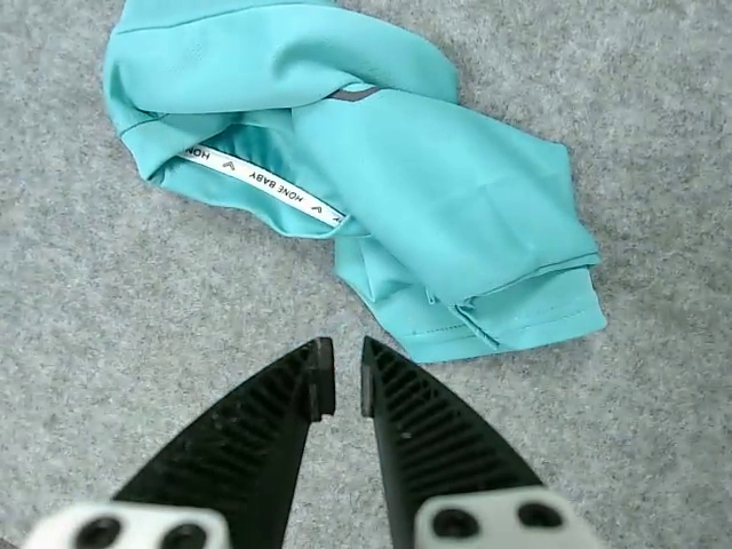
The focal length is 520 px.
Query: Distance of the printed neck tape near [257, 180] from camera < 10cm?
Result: No.
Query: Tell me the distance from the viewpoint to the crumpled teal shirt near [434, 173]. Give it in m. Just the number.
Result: 0.210
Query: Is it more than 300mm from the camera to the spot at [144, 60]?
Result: No.
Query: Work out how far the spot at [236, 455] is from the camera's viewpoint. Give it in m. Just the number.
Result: 0.092
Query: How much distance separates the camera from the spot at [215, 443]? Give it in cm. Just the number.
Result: 9.4
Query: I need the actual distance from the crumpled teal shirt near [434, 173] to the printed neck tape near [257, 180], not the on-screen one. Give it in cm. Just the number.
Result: 9.1
